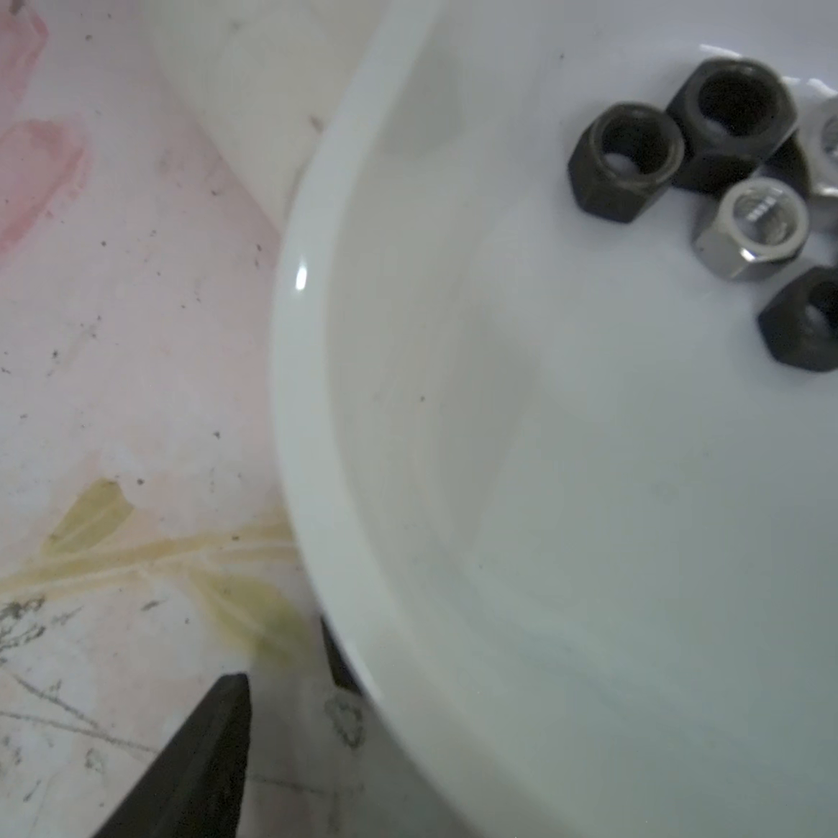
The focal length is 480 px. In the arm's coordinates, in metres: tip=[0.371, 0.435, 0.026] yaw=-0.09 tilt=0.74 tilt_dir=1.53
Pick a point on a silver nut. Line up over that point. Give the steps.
Silver nut: pixel (756, 229)
Where the gripper would land: (376, 693)
Error right in the picture ~ 0.087 m
Error up in the picture ~ 0.093 m
Picture right, in the arm's axes = (cos(yaw), sin(yaw)) = (cos(-0.09), sin(-0.09)) = (0.996, -0.090)
Picture up, in the arm's axes = (-sin(yaw), cos(yaw)) = (0.090, 0.996)
Move = error right * picture right + error up * picture up = 0.087 * (0.996, -0.090) + 0.093 * (0.090, 0.996) = (0.095, 0.085) m
Goal = tip + move = (0.371, 0.435) + (0.095, 0.085) = (0.466, 0.520) m
Distance to move = sqrt(0.095**2 + 0.085**2) = 0.127 m
Lined up before moving (within 0.02 m)? 0.127 >= 0.02, so no
